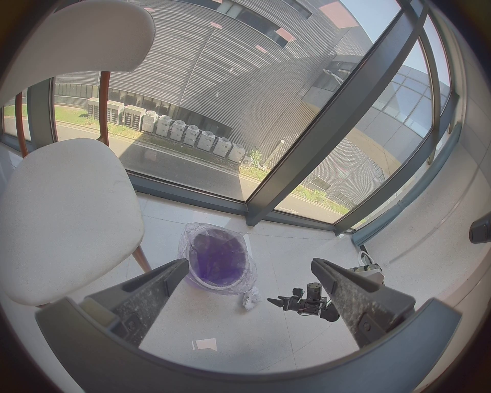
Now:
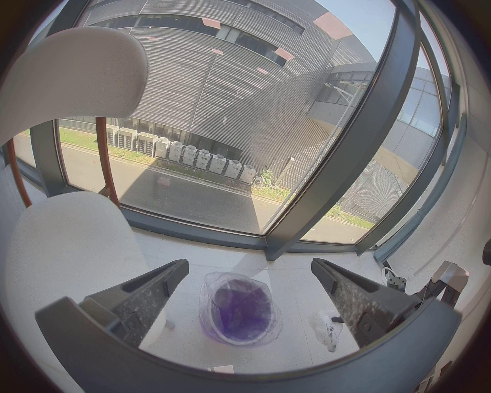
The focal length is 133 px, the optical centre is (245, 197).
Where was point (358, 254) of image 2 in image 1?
[336, 234]
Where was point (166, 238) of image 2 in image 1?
[152, 199]
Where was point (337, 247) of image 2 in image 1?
[316, 224]
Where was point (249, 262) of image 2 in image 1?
[230, 226]
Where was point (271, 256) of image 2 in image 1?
[250, 221]
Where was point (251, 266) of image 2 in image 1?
[232, 229]
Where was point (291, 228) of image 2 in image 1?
[270, 193]
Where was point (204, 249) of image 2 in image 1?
[187, 210]
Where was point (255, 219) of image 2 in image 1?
[237, 184]
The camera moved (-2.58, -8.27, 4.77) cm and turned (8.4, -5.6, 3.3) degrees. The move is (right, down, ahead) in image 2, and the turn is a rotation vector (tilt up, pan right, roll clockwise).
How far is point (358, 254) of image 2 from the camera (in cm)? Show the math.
Match in image 1: (336, 234)
Lens distortion: too large to triangulate
Depth ≈ 122.2 cm
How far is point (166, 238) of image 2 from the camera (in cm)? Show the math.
Match in image 1: (152, 199)
Lens distortion: too large to triangulate
Depth ≈ 62.0 cm
